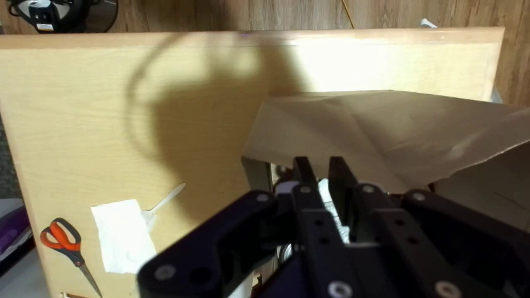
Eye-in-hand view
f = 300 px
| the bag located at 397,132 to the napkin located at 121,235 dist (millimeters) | 608 |
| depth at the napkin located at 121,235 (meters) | 0.654 |
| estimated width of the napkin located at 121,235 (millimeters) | 112 |
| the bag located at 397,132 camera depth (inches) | 10.7 |
